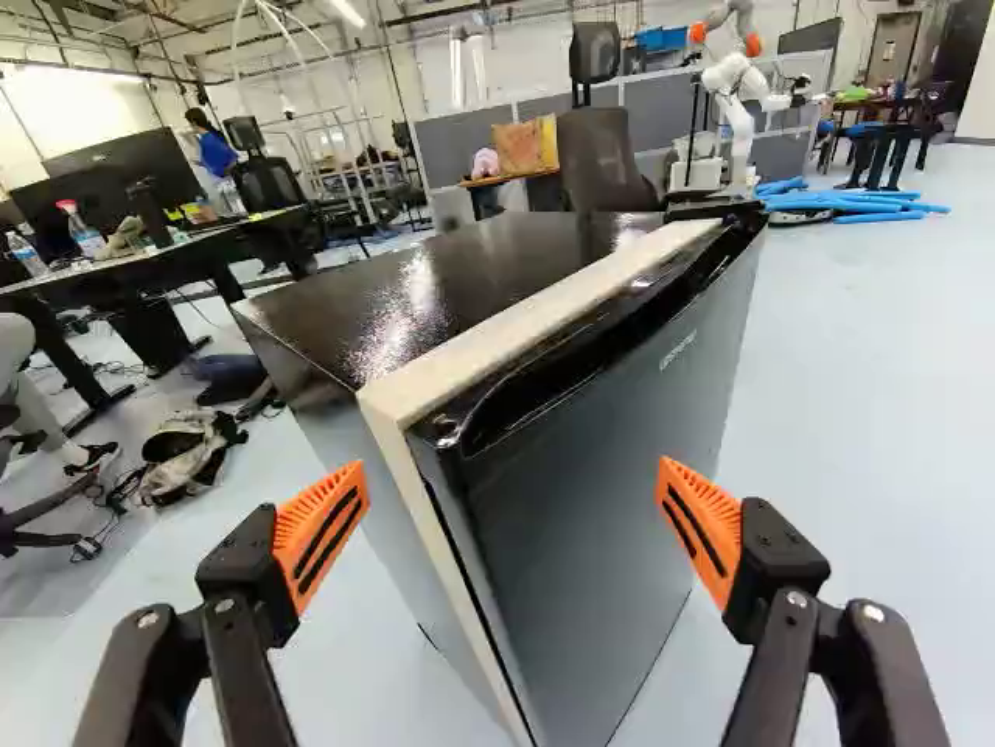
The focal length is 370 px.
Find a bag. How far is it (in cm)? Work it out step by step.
Location: (184, 452)
Opposite edges: (157, 431), (213, 482)
Span in the image = √((213 − 157)² + (482 − 431)²) = 76 px
Physical span ≈ 28.5 cm
Depth = focal length × physical span ÷ span in the image = 370 × 28.5 ÷ 76 = 138.8 cm
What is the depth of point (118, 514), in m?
1.33
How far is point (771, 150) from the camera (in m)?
3.14
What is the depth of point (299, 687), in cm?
78.1
